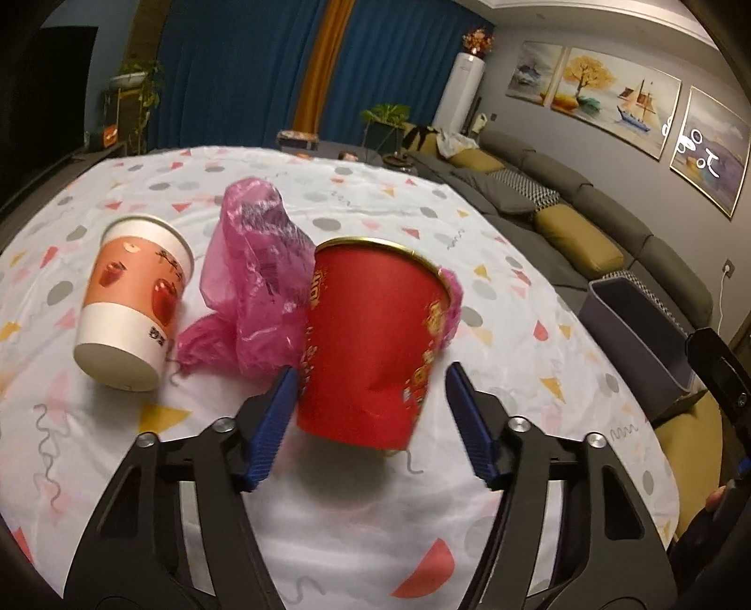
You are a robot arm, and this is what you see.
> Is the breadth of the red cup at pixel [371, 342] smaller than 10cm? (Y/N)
Y
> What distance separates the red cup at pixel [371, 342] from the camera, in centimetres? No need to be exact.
Maybe 11cm.
